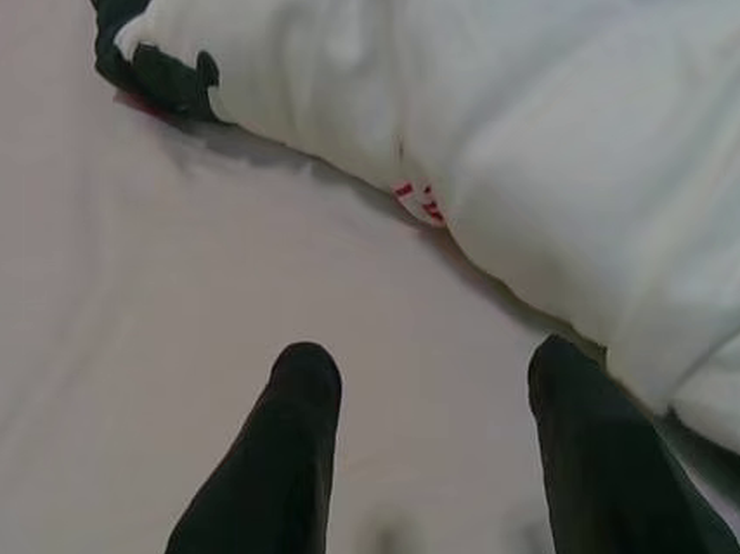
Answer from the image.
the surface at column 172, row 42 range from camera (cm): 32
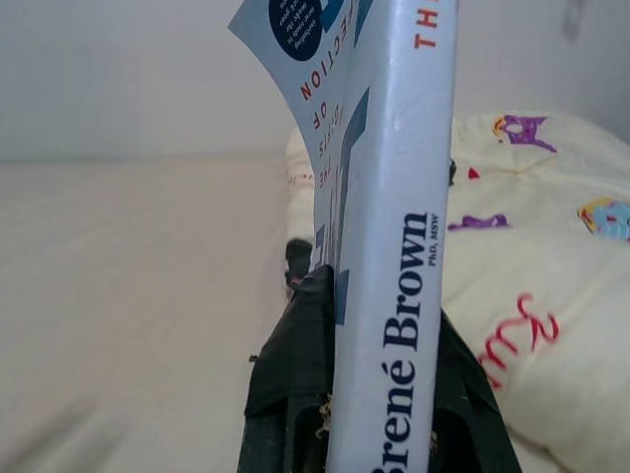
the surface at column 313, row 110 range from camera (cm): 17
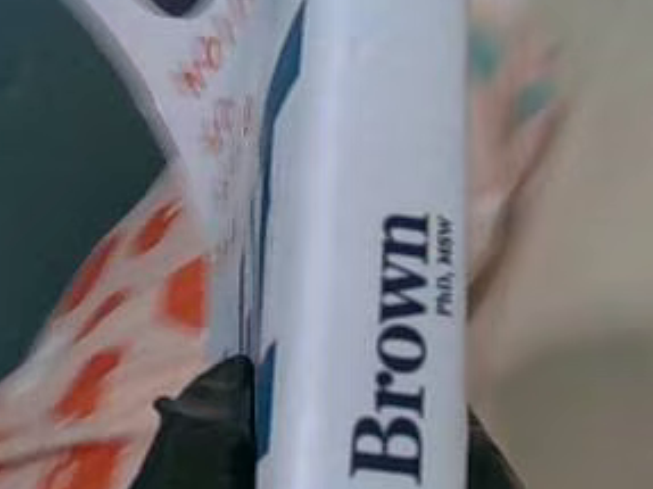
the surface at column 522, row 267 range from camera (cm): 59
